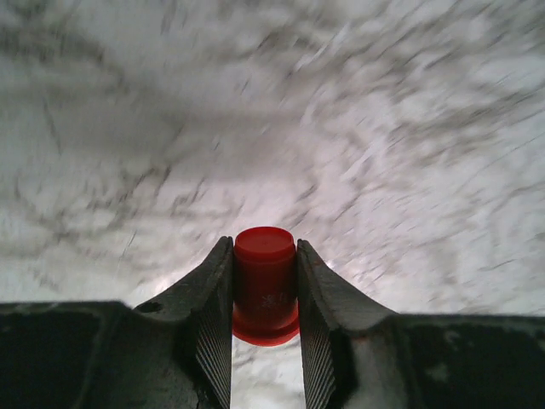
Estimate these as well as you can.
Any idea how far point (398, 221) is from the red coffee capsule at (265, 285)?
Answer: 17.0 centimeters
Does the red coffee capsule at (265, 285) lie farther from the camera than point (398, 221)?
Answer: nope
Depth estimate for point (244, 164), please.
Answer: 22.9 centimeters
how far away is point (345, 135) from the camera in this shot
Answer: 23.8 centimeters
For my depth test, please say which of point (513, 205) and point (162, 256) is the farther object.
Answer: point (513, 205)
